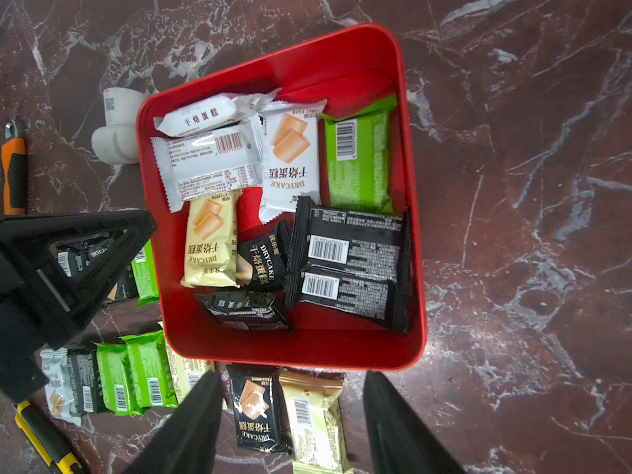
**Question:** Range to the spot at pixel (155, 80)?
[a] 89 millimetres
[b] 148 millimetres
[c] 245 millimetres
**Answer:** [c] 245 millimetres

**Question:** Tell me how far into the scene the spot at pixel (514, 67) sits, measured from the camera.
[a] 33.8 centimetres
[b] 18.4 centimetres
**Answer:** [b] 18.4 centimetres

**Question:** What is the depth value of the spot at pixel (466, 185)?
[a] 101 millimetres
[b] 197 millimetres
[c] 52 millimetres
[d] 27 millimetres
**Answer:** [b] 197 millimetres

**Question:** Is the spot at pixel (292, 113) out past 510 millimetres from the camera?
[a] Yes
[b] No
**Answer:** [b] No

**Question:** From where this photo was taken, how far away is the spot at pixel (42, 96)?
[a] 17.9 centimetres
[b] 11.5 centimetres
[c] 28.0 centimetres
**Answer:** [c] 28.0 centimetres

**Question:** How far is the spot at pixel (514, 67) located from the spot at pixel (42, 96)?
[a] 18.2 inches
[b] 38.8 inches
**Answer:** [a] 18.2 inches

